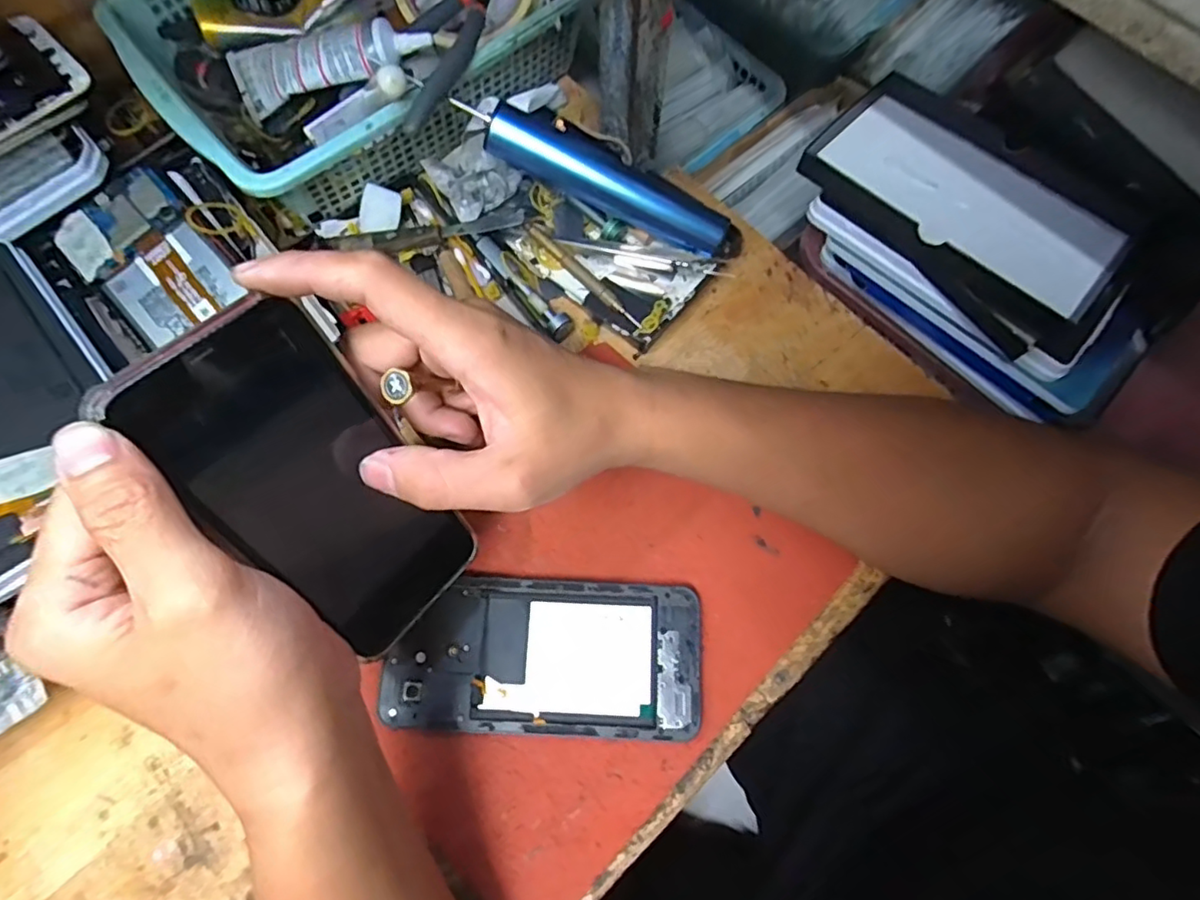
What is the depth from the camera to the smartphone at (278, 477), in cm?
24.3
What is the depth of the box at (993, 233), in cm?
36.3
